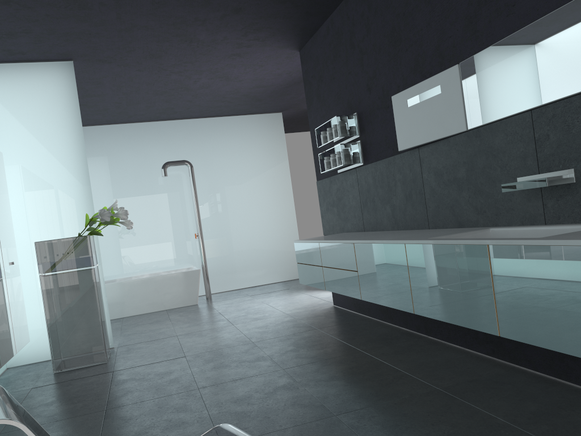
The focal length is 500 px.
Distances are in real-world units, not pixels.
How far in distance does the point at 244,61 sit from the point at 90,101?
2.88 metres

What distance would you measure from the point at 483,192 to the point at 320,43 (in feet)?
11.9

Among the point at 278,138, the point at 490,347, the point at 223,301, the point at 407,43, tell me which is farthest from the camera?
the point at 278,138

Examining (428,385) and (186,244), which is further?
(186,244)

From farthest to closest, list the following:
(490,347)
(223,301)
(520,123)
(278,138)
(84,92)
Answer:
1. (278,138)
2. (223,301)
3. (84,92)
4. (490,347)
5. (520,123)

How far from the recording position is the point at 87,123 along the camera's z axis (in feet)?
32.7

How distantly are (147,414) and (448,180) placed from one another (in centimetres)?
313

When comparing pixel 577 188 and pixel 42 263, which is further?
pixel 42 263

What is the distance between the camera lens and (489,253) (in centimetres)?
288

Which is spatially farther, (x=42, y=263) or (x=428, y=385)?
(x=42, y=263)

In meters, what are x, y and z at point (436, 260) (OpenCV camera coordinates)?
(0.98, 0.22, 3.40)

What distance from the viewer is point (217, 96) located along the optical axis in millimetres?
9302

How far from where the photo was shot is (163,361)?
5.54m

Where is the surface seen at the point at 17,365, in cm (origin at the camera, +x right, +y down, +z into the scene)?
(-340, 170, 625)

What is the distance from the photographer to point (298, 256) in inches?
249

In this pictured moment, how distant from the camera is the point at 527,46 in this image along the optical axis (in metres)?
3.30

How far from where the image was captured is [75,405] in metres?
4.41

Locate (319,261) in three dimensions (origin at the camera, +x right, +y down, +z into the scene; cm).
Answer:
(33, 37, 560)

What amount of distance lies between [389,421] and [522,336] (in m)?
1.01

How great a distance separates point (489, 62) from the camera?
3.65 metres

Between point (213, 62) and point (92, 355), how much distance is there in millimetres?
4357

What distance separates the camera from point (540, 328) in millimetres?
2567

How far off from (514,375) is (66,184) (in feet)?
18.2
